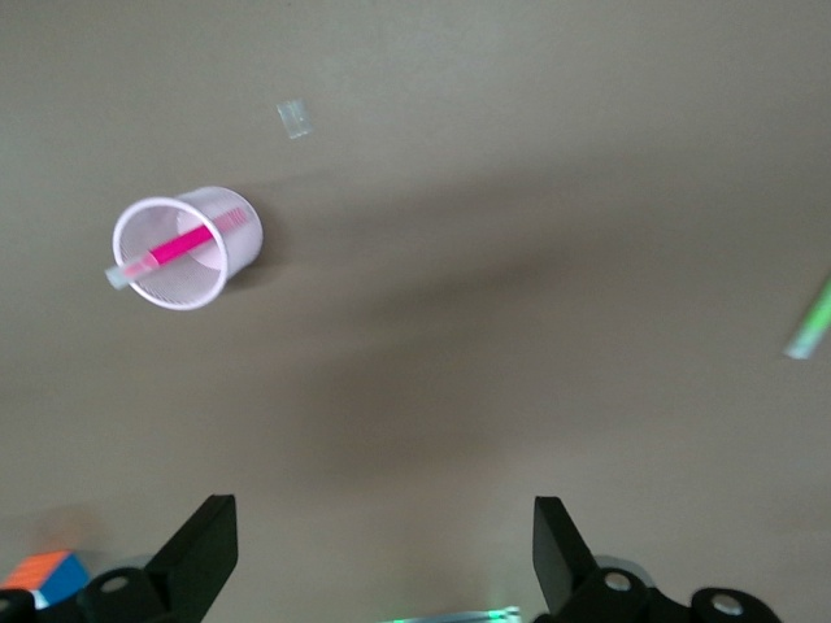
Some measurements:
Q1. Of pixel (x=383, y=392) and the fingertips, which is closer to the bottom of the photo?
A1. The fingertips

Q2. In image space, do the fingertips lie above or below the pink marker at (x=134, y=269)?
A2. Below

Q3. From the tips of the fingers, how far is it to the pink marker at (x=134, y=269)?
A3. About 33.1 centimeters

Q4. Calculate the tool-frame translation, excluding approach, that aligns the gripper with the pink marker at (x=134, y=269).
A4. Left: 21.6 centimeters, then up: 7.9 centimeters

